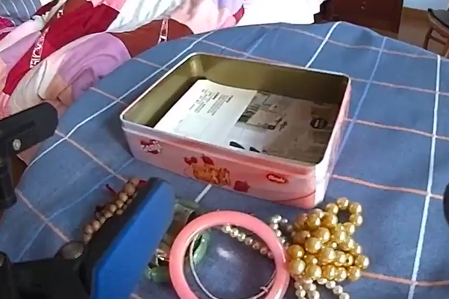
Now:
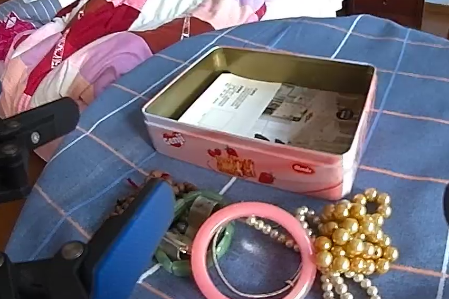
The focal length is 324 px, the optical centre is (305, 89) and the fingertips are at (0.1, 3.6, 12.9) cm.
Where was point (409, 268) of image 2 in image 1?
[380, 276]
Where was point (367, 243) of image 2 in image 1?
[338, 251]
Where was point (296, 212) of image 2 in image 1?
[270, 221]
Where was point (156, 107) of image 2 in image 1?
[133, 114]
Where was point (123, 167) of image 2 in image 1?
[102, 173]
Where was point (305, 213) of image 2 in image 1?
[278, 222]
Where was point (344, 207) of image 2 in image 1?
[316, 216]
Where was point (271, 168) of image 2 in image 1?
[246, 177]
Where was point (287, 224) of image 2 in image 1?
[261, 233]
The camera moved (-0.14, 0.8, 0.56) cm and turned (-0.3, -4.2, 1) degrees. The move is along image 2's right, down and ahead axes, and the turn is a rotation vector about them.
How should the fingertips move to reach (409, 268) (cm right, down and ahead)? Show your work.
In image 1: (380, 276)
Lens distortion: too large to triangulate
Depth ≈ 18.6 cm
Right of the camera ≈ 7.0 cm
Down from the camera ≈ 12.1 cm
Offset = (right, down, depth) - fingertips = (7.0, 12.1, 18.6) - (0.1, 3.6, 12.9) = (6.9, 8.5, 5.7) cm
Between the fingers? no
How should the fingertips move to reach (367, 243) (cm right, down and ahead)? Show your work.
In image 1: (338, 251)
Lens distortion: too large to triangulate
Depth ≈ 19.1 cm
Right of the camera ≈ 4.0 cm
Down from the camera ≈ 10.0 cm
Offset = (right, down, depth) - fingertips = (4.0, 10.0, 19.1) - (0.1, 3.6, 12.9) = (3.9, 6.4, 6.2) cm
Between the fingers? no
